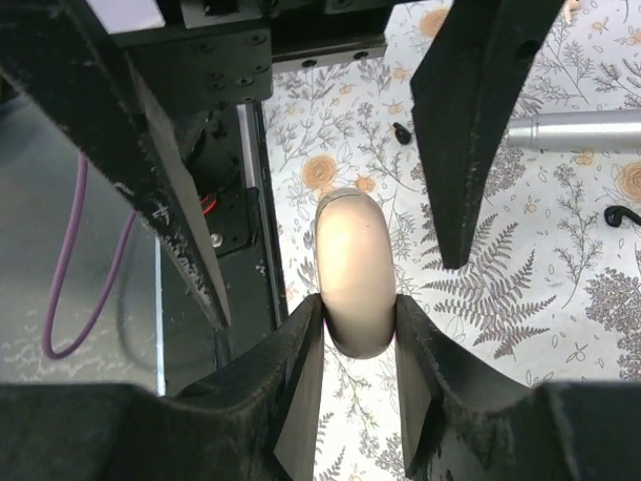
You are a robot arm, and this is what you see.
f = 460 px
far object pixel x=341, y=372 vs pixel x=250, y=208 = Pixel x=250, y=208
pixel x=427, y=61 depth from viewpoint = 0.154 metres
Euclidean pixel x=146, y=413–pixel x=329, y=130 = 0.487 metres
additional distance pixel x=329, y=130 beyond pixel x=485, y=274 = 0.122 metres
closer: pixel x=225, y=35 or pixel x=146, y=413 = Pixel x=146, y=413
